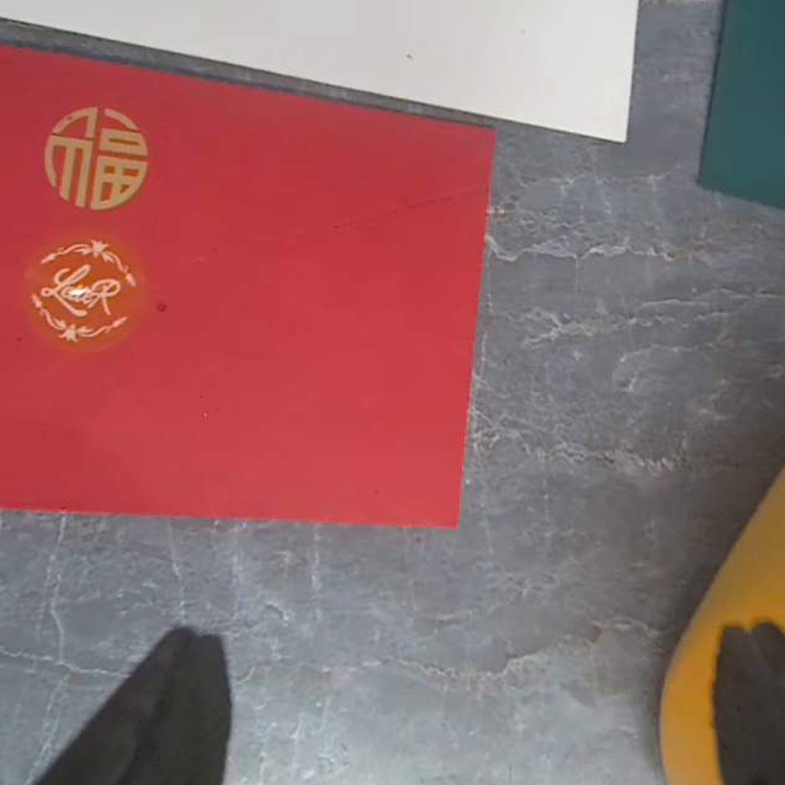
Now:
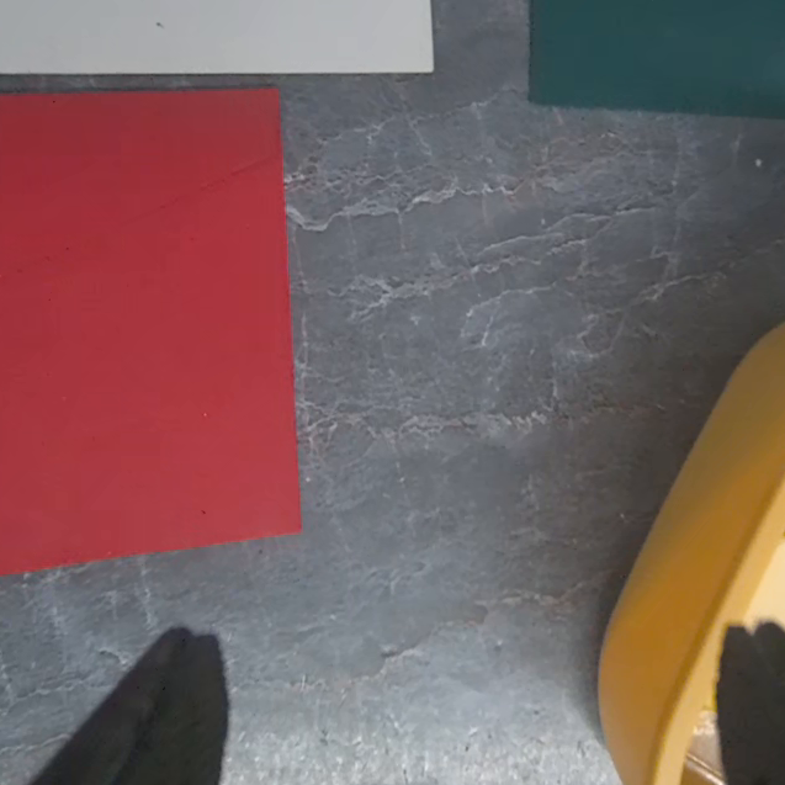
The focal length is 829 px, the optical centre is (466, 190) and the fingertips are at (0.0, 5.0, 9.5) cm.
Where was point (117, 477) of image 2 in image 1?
[309, 447]
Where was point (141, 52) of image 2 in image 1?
[387, 77]
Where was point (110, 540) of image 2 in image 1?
[293, 504]
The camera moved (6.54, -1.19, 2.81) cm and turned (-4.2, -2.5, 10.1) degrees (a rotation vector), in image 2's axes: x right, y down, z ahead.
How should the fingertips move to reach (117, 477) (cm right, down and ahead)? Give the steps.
Same point in image 1: (309, 447)
Lens distortion: small
Corrected for the turn = (309, 447) rotated by (4.2, 2.5, -10.1) degrees = (390, 400)
Parallax in x = 390 − 117 = 273 px
Pixels from centre = 390 − 466 = -76 px
Depth = (focal length × move right − pixels from centre × move ahead) ÷ parallax = (829 × 6.54 − (-76) × 2.81) ÷ 273 = (5421.66 − (-213.56)) ÷ 273 = 5635.22 ÷ 273 = 20.6 cm
Right of the camera ≈ -8.7 cm
Down from the camera ≈ 6.7 cm
Offset = (right, down, depth) − fingertips = (-8.7, 6.7, 20.6) − (0.0, 5.0, 9.5) = (-8.7, 1.7, 11.1) cm
Between the fingers? no
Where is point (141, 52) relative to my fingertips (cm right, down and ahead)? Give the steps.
Same point in image 1: (387, 77)
Lens distortion: small
Corrected for the turn = (387, 77) rotated by (4.2, 2.5, -10.1) degrees = (398, 28)
Parallax in x = 398 − 141 = 257 px
Pixels from centre = 398 − 466 = -68 px
Depth = (focal length × move right − pixels from centre × move ahead) ÷ parallax = (829 × 6.54 − (-68) × 2.81) ÷ 257 = (5421.66 − (-191.08)) ÷ 257 = 5612.74 ÷ 257 = 21.8 cm
Right of the camera ≈ -8.6 cm
Down from the camera ≈ -3.4 cm
Offset = (right, down, depth) − fingertips = (-8.6, -3.4, 21.8) − (0.0, 5.0, 9.5) = (-8.6, -8.4, 12.3) cm
Between the fingers? no
